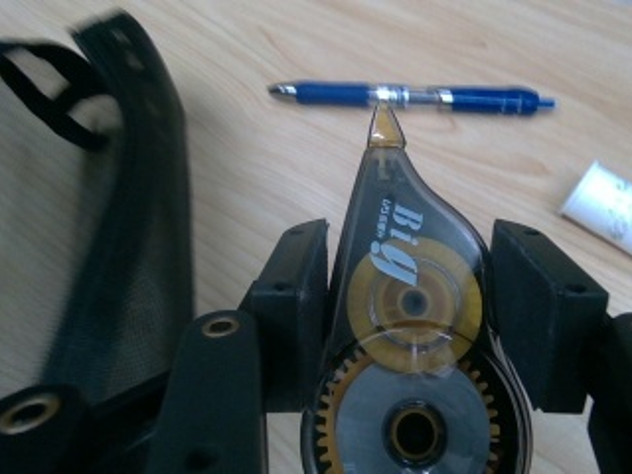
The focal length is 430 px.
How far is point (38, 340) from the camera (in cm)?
17.8
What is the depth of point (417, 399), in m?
0.082
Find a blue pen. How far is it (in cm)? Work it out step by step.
Position in the image: (508, 101)
Endpoints: (271, 93), (553, 102)
Size in the image = √((553 - 271)² + (102 - 93)²) = 282 px
Real size ≈ 14.5 cm
Depth = focal length · real size / size in the image = 430 · 14.5 / 282 = 22.1 cm
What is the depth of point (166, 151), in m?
0.161
